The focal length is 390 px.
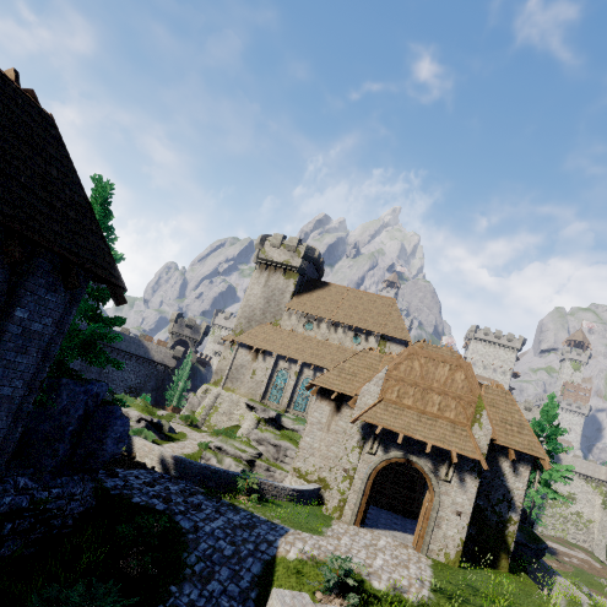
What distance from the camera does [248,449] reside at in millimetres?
26320

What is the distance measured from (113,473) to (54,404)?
13.9 feet

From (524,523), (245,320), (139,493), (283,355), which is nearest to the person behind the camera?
(139,493)

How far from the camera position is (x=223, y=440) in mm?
26659

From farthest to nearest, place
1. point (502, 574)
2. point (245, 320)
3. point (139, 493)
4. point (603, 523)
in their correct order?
1. point (603, 523)
2. point (245, 320)
3. point (502, 574)
4. point (139, 493)

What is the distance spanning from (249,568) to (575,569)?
57573 mm

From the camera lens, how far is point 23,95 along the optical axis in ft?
31.2

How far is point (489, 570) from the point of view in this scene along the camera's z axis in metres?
16.6

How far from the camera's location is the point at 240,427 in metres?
39.6

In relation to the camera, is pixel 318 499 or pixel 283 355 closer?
pixel 318 499

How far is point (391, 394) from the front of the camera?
19139mm

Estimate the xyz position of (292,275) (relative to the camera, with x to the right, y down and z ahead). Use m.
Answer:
(-1.27, -3.23, 49.65)

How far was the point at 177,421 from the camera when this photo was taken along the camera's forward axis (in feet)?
138

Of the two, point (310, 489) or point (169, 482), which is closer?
point (169, 482)

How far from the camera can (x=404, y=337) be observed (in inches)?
1706

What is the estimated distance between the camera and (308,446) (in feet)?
72.4

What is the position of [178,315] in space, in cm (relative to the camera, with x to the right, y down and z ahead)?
(-2176, 257, 6977)

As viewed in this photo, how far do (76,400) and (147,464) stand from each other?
7.47 meters

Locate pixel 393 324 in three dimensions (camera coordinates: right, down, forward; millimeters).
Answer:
(10457, 2645, 45062)

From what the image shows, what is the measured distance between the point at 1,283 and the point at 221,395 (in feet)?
119

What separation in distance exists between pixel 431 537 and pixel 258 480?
8.14 metres

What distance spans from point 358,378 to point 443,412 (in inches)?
230
